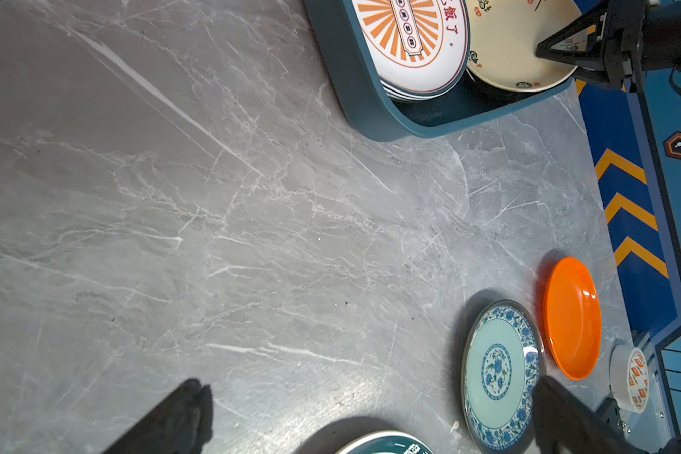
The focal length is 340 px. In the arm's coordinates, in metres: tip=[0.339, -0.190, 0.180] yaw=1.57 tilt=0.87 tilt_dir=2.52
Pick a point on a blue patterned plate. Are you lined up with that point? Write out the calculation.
Blue patterned plate: at (504, 345)
Going straight down, the gripper lands at: (224, 330)
Offset right in the picture ≈ 0.310 m
Offset up in the picture ≈ -0.040 m
Picture right, in the arm's axes = (cos(yaw), sin(yaw)) = (cos(1.57), sin(1.57)) = (0.001, 1.000)
Picture up, in the arm's axes = (-sin(yaw), cos(yaw)) = (-1.000, 0.001)
Move = offset right × picture right + offset up × picture up = 0.310 × (0.001, 1.000) + (-0.040) × (-1.000, 0.001) = (0.040, 0.310) m
Target = tip + move = (0.339, -0.190) + (0.040, 0.310) = (0.379, 0.120) m
Length of the move = √(0.040² + 0.310²) = 0.313 m
Lined up (within 0.02 m)? 0.313 ≥ 0.02, so no
